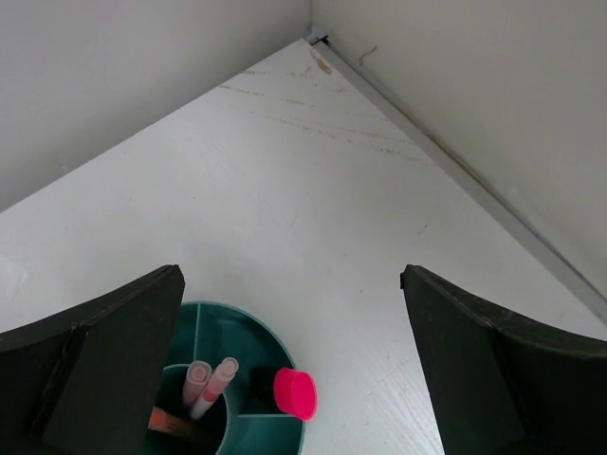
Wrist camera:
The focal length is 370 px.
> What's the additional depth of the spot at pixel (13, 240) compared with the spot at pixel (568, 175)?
6.9 centimeters
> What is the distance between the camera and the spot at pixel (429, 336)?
12.1 centimeters
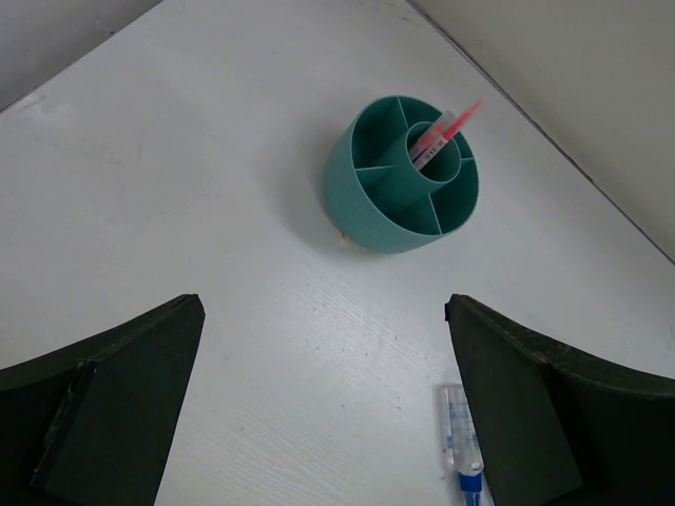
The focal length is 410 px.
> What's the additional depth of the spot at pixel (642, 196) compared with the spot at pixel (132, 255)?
30.4 centimeters
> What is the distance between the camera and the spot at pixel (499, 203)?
56.3 centimeters
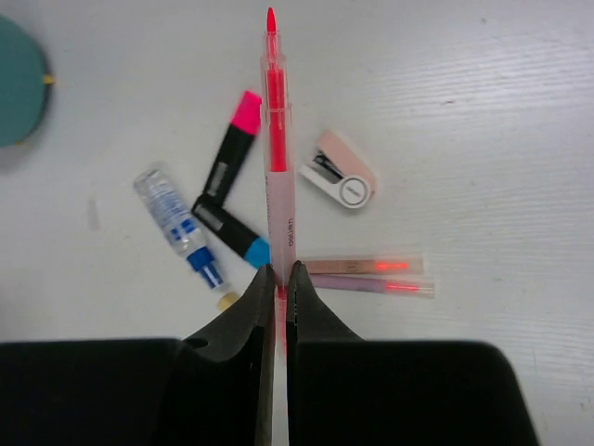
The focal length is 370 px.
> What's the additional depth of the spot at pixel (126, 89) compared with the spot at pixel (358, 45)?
7.8 centimeters
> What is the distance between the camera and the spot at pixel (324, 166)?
29.7 centimeters
